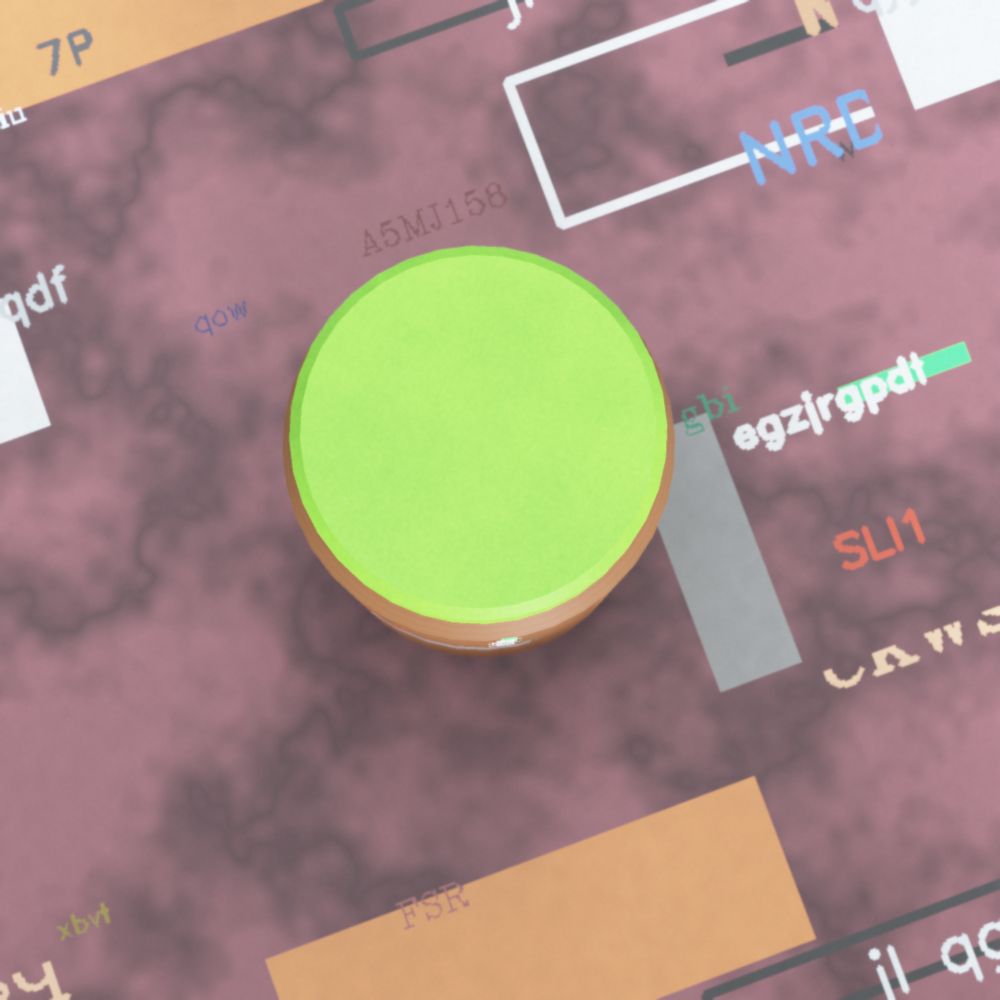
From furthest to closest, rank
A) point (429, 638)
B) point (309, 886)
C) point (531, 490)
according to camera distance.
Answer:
point (309, 886) → point (429, 638) → point (531, 490)

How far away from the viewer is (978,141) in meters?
0.536

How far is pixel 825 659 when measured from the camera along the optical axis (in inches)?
20.63

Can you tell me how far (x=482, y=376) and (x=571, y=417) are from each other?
17 mm

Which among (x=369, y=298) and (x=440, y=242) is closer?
(x=369, y=298)

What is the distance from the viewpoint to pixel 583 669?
52.4 cm

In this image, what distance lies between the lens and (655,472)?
396 mm

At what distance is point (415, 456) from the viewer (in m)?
0.396

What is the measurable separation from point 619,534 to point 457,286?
0.051 meters

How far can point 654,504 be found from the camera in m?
0.413

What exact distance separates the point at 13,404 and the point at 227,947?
13.3cm

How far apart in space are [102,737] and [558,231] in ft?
0.511

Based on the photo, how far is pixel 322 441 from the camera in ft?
1.299

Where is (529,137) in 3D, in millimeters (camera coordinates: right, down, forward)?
(7, -84, 535)

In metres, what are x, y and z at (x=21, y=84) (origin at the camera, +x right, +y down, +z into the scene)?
(-0.111, -0.097, 0.536)

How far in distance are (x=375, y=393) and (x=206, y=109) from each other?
0.537 feet

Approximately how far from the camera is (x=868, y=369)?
0.530 m

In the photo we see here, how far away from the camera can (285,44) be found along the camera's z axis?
21.15 inches

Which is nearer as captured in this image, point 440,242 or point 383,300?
point 383,300

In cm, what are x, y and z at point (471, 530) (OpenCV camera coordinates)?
(-0.5, 0.5, 39.4)

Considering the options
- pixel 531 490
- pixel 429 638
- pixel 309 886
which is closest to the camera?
pixel 531 490

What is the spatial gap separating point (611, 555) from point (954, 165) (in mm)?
186

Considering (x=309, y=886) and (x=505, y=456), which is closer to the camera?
(x=505, y=456)
